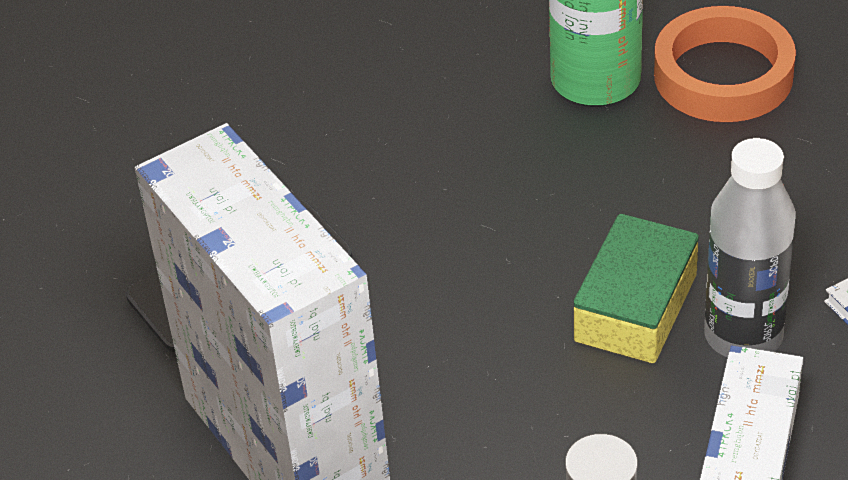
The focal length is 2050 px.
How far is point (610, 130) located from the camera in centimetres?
146.4

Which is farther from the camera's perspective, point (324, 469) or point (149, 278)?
point (149, 278)

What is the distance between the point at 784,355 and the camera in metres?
1.257

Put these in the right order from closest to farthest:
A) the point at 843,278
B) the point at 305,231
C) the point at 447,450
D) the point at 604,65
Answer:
the point at 305,231
the point at 447,450
the point at 843,278
the point at 604,65

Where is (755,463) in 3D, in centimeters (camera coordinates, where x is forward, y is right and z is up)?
(120.0, 19.4, -13.1)

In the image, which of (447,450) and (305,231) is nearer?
(305,231)

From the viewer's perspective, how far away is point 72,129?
59.01 inches

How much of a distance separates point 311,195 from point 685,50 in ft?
1.002

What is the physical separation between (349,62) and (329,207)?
15.4cm

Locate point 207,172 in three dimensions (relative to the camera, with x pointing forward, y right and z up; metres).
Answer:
(1.156, -0.122, 0.038)

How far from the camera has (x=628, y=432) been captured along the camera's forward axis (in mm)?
1271

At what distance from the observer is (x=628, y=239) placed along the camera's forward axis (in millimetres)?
1333

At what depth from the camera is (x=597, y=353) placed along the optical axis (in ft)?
4.323

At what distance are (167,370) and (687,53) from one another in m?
0.465

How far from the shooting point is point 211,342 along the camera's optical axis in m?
1.191

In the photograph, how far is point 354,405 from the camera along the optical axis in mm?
1158

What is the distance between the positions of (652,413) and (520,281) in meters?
0.141
